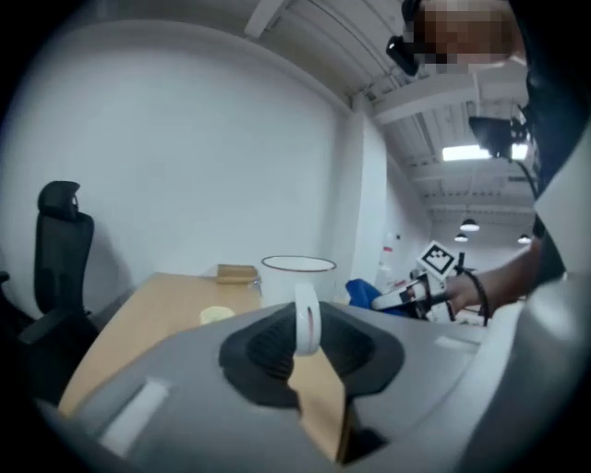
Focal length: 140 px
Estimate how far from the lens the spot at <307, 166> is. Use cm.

Around 103.8 cm.

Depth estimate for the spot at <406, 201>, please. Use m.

2.511 m from the camera.

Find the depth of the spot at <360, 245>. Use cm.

It's 110.2 cm away.

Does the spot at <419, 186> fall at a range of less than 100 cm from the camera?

no

